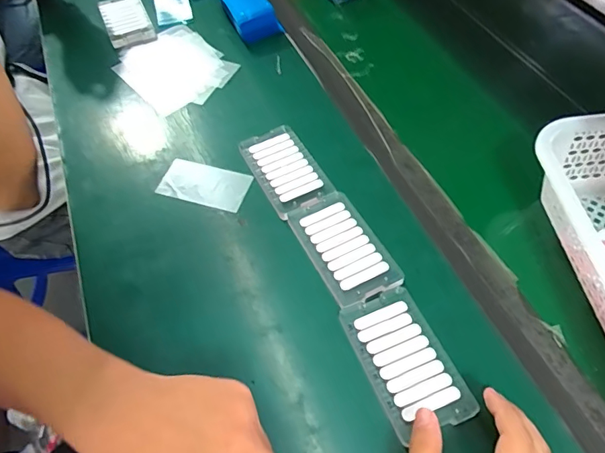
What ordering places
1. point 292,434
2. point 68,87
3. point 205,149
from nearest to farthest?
point 292,434 → point 205,149 → point 68,87

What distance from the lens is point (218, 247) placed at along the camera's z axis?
0.49 meters

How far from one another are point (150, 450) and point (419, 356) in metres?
0.23

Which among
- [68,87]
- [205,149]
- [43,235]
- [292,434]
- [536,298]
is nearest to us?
[292,434]

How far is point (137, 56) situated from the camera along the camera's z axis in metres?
0.69

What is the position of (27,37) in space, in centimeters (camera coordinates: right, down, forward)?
(-59.7, -40.9, 99.6)

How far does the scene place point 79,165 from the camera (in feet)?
1.85

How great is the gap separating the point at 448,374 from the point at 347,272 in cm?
12.5

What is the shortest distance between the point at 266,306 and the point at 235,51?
415mm

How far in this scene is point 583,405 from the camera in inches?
15.27

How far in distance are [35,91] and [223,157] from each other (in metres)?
0.45

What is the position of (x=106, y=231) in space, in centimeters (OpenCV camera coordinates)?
(-21.9, 0.5, 51.7)

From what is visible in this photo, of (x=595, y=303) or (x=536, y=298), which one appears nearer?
(x=595, y=303)

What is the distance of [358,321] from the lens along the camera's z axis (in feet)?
1.39

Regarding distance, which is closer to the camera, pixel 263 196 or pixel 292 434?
pixel 292 434

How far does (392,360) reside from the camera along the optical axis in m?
0.40

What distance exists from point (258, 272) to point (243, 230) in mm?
56

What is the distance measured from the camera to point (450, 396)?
15.07 inches

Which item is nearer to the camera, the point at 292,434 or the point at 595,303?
the point at 292,434

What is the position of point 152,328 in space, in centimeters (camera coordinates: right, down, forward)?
(-14.2, 9.7, 44.0)

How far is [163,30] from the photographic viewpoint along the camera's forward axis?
2.399ft

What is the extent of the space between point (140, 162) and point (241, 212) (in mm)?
156

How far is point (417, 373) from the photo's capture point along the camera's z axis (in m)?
0.40
